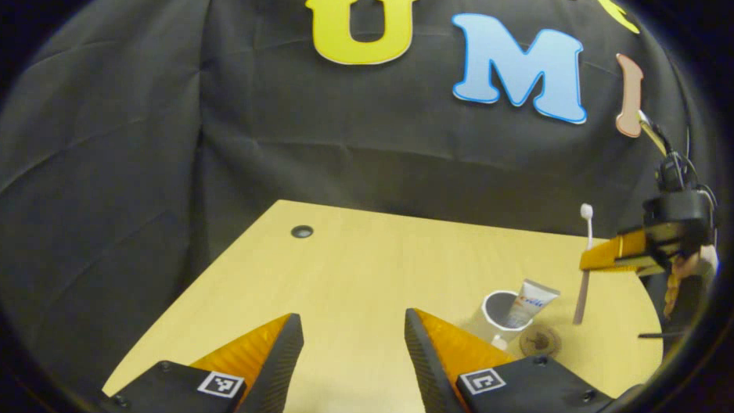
camera depth of the spot at pixel (440,167) ... 0.724 m
the spot at pixel (343,377) range from camera ... 0.285 m
distance between the spot at pixel (476,128) and the spot at pixel (207,171) ... 0.991 m
the spot at pixel (207,171) camera depth ... 0.862 m
larger camera distance the spot at pixel (168,160) or the spot at pixel (439,322) ... The spot at pixel (168,160)
farther from viewpoint the spot at pixel (424,298) vs the spot at pixel (476,128) ... The spot at pixel (476,128)
